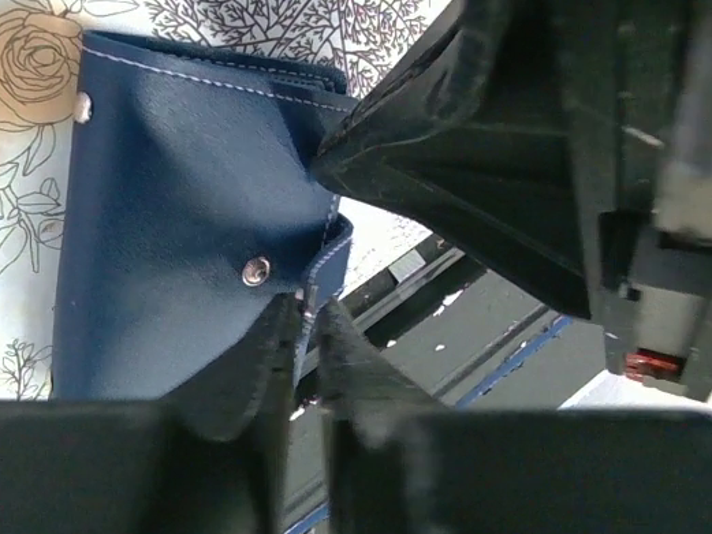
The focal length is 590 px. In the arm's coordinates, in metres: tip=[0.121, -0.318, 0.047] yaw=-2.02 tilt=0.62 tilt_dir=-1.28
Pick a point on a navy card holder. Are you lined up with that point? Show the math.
Navy card holder: pixel (207, 230)
Spot straight below the gripper: (266, 265)
Gap right in the picture ≈ -0.016 m
Gap up in the picture ≈ 0.015 m
Picture right, in the arm's axes = (cos(yaw), sin(yaw)) = (cos(-2.02), sin(-2.02)) = (-0.434, -0.901)
Picture up, in the arm's axes = (-sin(yaw), cos(yaw)) = (0.901, -0.434)
Move = gap right × picture right + gap up × picture up = -0.016 × (-0.434, -0.901) + 0.015 × (0.901, -0.434) = (0.020, 0.008) m
New position = tip + move = (0.121, -0.318) + (0.020, 0.008) = (0.141, -0.310) m
Length of the move = √(0.020² + 0.008²) = 0.022 m
Lined up (within 0.02 m)? 0.022 ≥ 0.02, so no
